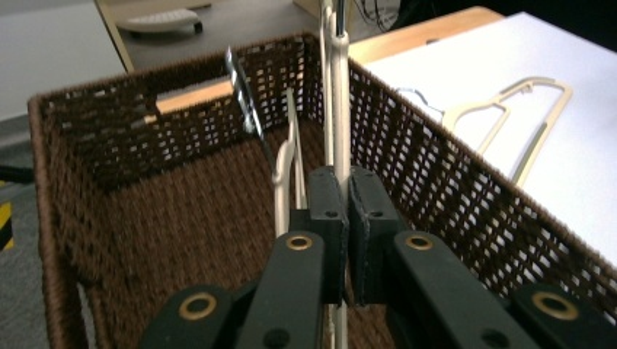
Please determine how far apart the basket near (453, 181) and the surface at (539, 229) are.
6.7 cm
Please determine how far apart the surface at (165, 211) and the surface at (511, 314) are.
31.7 cm
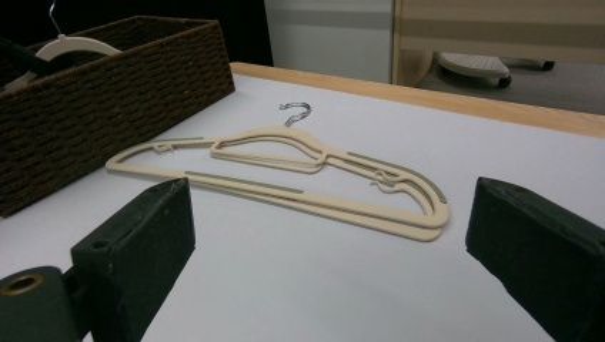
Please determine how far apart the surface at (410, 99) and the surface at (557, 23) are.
103.3 cm
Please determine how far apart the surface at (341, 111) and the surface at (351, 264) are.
25.9 cm
